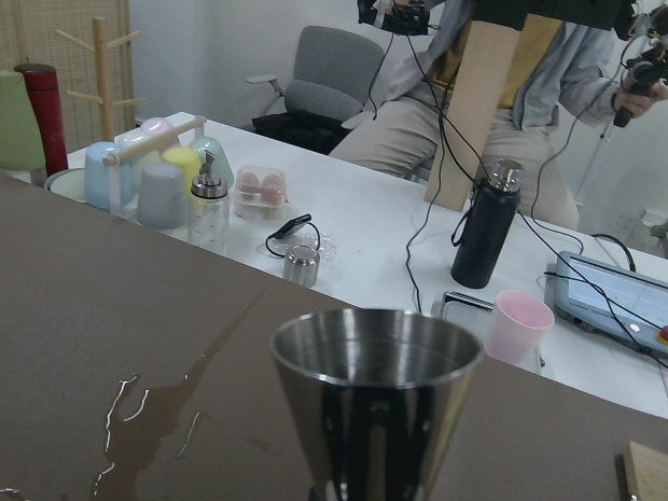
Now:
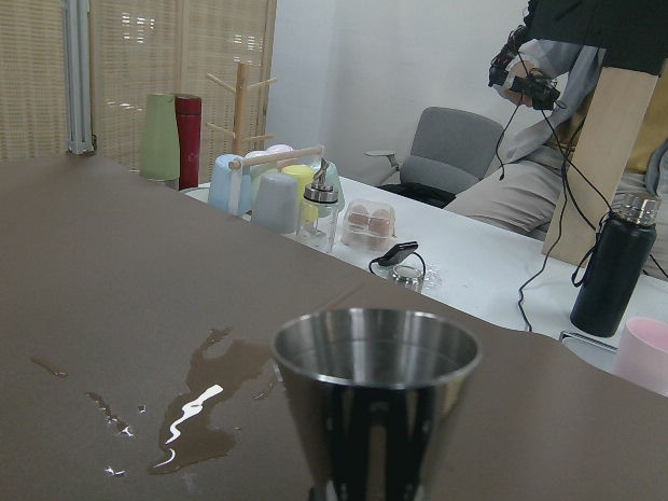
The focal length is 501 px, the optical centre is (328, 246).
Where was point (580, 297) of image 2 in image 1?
[458, 255]
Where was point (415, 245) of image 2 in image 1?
[308, 217]
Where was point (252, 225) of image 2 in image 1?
[139, 228]
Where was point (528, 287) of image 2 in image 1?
[414, 242]
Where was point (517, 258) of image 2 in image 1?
[403, 209]
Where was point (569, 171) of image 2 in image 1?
[446, 126]
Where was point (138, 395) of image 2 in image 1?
[58, 483]
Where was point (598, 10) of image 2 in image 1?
out of view
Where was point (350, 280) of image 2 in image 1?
[251, 287]
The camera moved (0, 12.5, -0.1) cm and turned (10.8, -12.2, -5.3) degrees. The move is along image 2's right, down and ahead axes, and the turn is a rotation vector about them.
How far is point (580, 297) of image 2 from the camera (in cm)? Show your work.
In image 1: (458, 255)
Lens distortion: small
With the camera's turn undone = (458, 255) rotated by (-10.8, 12.2, 5.3) degrees = (579, 375)
Parallax in y = 375 − 297 = 78 px
Pixels from centre = 375 − 246 = 129 px
Depth = (focal length × move down − pixels from centre × move ahead) ÷ parallax = (501 × 12.5 − 129 × (-0.1)) ÷ 78 = (6262.5 − (-12.9)) ÷ 78 = 6275.4 ÷ 78 = 80.5 cm
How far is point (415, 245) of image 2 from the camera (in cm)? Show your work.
In image 1: (308, 217)
Lens distortion: small
With the camera's turn undone = (308, 217) rotated by (-10.8, 12.2, 5.3) degrees = (414, 316)
Parallax in y = 316 − 245 = 71 px
Pixels from centre = 316 − 246 = 70 px
Depth = (focal length × move down − pixels from centre × move ahead) ÷ parallax = (501 × 12.5 − 70 × (-0.1)) ÷ 71 = (6262.5 − (-7)) ÷ 71 = 6269.5 ÷ 71 = 88.3 cm
